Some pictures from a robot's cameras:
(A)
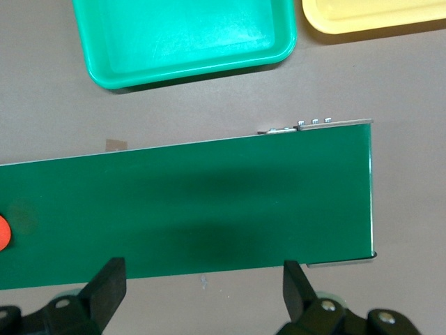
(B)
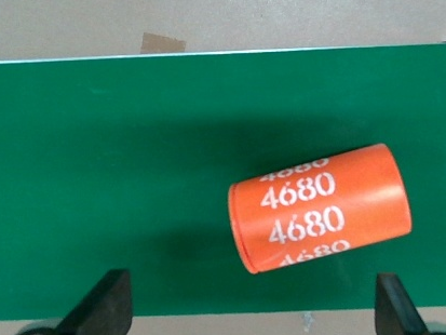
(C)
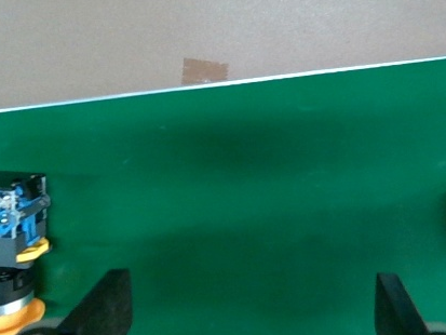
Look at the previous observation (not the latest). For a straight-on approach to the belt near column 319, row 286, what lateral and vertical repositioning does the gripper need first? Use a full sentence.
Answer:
Lining up the fingers on the belt near column 319, row 286 means moving them 3.1 cm to the right and 3.5 cm down.
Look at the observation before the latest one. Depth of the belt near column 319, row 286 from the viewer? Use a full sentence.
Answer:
Relative to the camera, the belt near column 319, row 286 sits at a depth of 23.3 cm.
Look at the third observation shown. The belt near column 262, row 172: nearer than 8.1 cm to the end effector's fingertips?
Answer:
Yep
